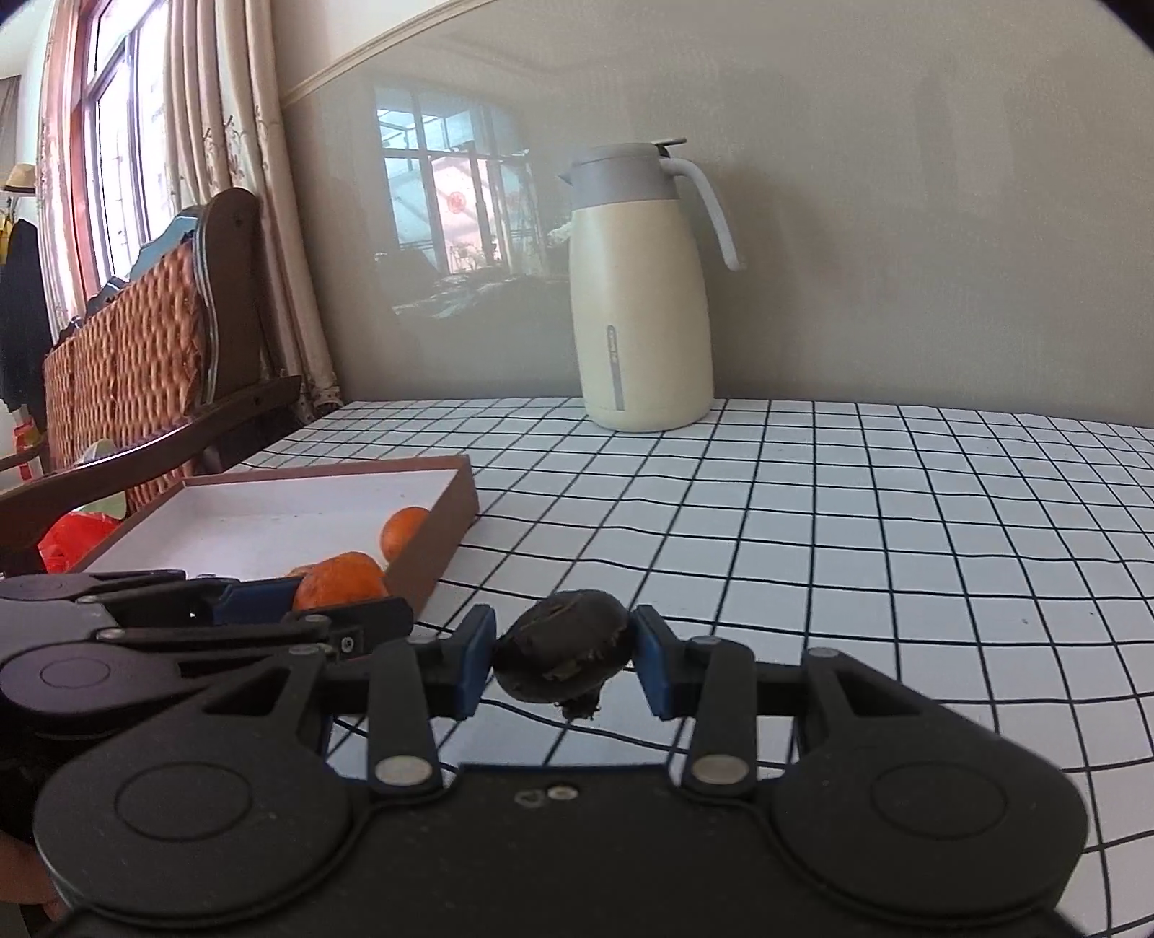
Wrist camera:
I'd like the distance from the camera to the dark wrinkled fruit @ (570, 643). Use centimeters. 12.5 cm
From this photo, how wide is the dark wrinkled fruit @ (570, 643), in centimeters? 2.7 cm
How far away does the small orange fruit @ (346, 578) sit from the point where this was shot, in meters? 0.184 m
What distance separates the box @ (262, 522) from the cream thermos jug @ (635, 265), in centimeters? 40.6 cm
